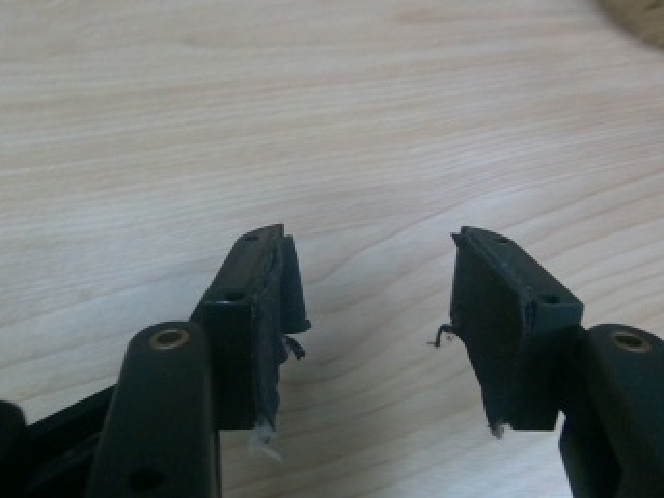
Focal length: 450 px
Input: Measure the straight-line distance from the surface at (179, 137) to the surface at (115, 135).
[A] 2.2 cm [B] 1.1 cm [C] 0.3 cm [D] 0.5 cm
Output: A
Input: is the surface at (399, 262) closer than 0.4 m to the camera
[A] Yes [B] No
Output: A
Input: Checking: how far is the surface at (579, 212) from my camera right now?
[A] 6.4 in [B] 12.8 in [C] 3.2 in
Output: A
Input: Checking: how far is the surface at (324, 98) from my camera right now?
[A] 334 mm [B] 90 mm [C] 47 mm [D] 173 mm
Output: D
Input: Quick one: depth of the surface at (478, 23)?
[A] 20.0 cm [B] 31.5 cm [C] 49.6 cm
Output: A
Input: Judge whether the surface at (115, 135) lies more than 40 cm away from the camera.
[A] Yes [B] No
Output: B
